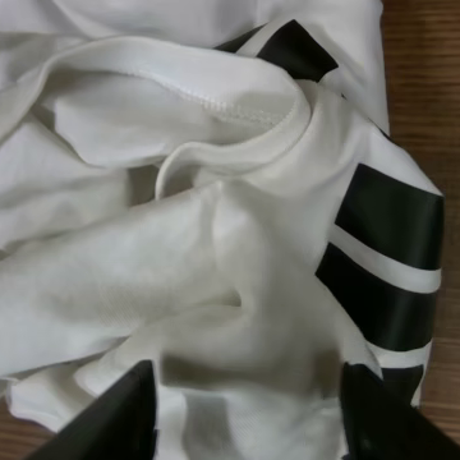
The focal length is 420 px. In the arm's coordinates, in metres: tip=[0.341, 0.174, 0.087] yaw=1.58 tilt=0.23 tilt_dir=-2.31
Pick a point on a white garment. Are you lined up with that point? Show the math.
White garment: at (118, 183)
Spot straight below the gripper: (260, 368)
Offset right in the picture: about -0.055 m
Offset up in the picture: about 0.037 m
Picture right, in the arm's axes = (cos(yaw), sin(yaw)) = (cos(1.58), sin(1.58)) = (-0.009, 1.000)
Picture up, in the arm's axes = (-sin(yaw), cos(yaw)) = (-1.000, -0.009)
Move = offset right * picture right + offset up * picture up = -0.055 * (-0.009, 1.000) + 0.037 * (-1.000, -0.009) = (-0.037, -0.055) m
New position = tip + move = (0.341, 0.174) + (-0.037, -0.055) = (0.304, 0.119) m
Length of the move = sqrt((-0.037)^2 + (-0.055)^2) = 0.066 m
Lined up (within 0.02 m)? 0.066 >= 0.02, so no
